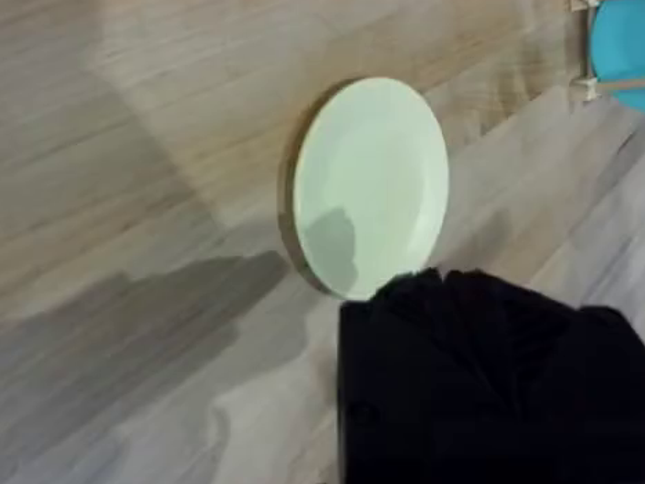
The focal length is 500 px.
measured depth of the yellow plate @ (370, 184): 0.26 m
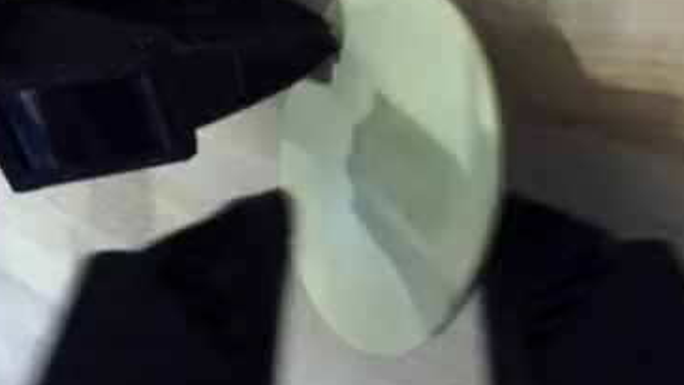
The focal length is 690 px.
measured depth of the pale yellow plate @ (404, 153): 0.20 m
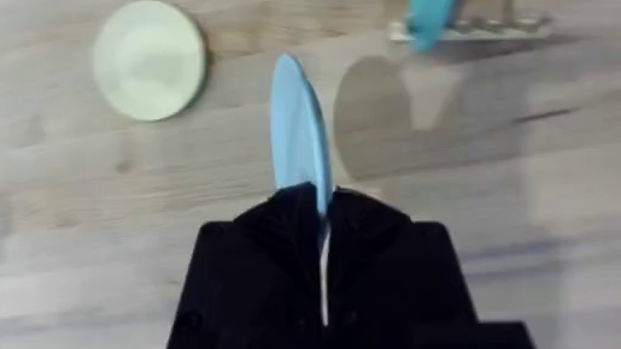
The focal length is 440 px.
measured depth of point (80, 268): 0.48 m
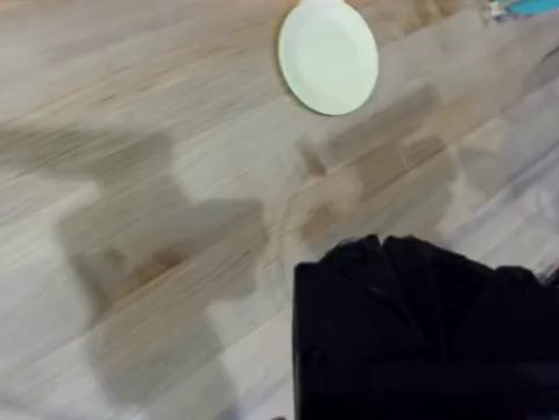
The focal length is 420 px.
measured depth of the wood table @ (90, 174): 0.34 m
